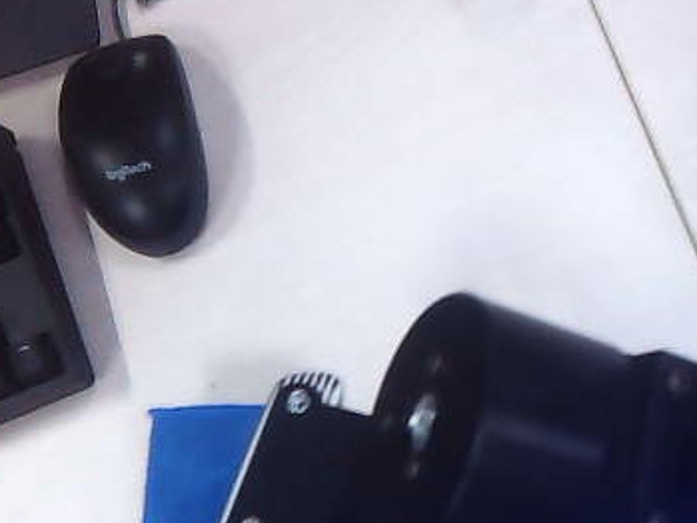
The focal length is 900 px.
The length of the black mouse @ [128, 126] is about 103 mm.
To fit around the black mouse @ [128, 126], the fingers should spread 60 mm.
